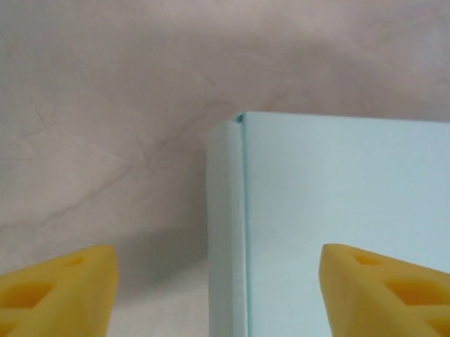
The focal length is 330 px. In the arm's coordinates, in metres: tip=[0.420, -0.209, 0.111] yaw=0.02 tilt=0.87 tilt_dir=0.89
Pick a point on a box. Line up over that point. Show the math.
Box: at (241, 213)
Going straight down, the gripper lands at: (110, 235)
Error right in the picture ≈ 0.028 m
Error up in the picture ≈ 0.011 m
Picture right, in the arm's axes = (cos(yaw), sin(yaw)) = (cos(0.02), sin(0.02)) = (1.000, 0.020)
Picture up, in the arm's axes = (-sin(yaw), cos(yaw)) = (-0.020, 1.000)
Move = error right × picture right + error up × picture up = 0.028 × (1.000, 0.020) + 0.011 × (-0.020, 1.000) = (0.028, 0.012) m
New position = tip + move = (0.420, -0.209) + (0.028, 0.012) = (0.448, -0.197) m
Distance to move = √(0.028² + 0.012²) = 0.030 m
Already lined up (within 0.02 m)? 0.030 ≥ 0.02, so no
